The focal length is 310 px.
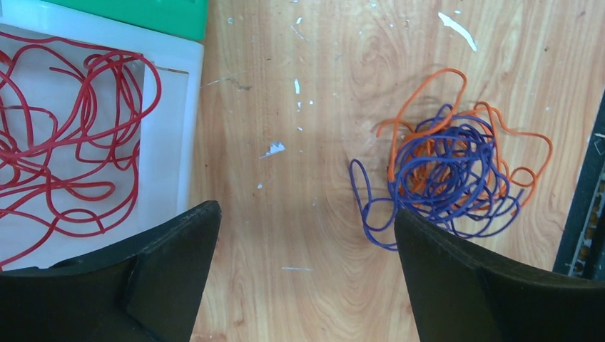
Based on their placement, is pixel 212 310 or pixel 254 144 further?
pixel 212 310

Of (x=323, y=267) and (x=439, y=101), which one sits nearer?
(x=439, y=101)

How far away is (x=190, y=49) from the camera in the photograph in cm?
15.0

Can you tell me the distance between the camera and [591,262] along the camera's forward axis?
26.1 centimetres

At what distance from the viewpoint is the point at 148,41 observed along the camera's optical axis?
133mm

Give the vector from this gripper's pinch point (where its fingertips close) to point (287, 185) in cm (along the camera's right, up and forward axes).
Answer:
(-1.4, 1.1, 6.3)

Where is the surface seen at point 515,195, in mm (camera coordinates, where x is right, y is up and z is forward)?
(155, -16, 228)

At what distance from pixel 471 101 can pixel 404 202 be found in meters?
0.083

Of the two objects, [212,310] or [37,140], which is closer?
[37,140]

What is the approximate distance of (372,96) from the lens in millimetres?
199

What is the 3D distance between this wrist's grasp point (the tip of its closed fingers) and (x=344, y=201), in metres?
0.075

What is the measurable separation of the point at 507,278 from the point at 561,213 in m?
0.227

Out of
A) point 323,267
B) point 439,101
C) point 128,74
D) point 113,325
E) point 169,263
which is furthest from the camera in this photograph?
point 323,267

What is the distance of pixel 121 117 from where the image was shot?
18.6cm

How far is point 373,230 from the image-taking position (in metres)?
0.228

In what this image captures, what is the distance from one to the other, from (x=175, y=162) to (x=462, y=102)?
0.605 feet

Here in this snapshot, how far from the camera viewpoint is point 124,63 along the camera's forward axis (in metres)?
0.177

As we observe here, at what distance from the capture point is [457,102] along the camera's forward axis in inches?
7.96

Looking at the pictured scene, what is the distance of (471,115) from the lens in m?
0.201

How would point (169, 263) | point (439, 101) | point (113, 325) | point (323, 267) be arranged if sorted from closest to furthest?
point (113, 325), point (169, 263), point (439, 101), point (323, 267)

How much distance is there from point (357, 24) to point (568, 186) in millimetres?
200

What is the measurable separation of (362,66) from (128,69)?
140 mm

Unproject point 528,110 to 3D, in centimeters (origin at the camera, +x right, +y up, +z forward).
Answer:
(15.2, 4.4, 21.0)

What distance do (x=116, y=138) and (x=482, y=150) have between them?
21.8 cm

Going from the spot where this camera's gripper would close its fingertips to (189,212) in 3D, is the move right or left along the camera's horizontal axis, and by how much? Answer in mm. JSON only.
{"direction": "left", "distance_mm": 48}

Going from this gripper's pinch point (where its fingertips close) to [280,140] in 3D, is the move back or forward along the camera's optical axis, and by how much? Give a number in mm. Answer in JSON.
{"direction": "forward", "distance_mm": 54}

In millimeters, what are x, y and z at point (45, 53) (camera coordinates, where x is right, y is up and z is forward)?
(-149, 68, 173)
